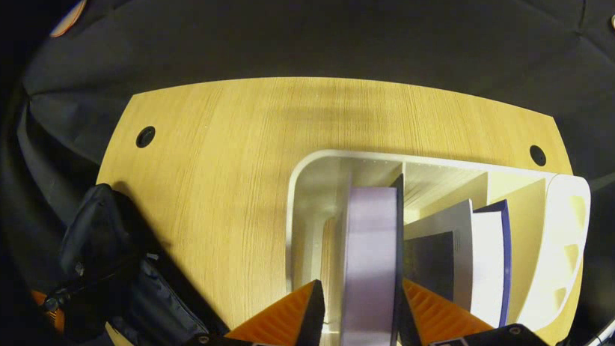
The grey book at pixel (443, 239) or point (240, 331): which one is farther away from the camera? the grey book at pixel (443, 239)
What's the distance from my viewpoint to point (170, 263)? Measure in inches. about 12.7 inches
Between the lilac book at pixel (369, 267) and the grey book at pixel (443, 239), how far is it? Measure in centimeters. about 6.4 centimeters
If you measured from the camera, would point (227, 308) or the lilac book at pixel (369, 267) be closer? the lilac book at pixel (369, 267)
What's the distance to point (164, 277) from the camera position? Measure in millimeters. about 289 millimeters
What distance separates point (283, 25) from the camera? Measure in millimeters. about 275 millimeters
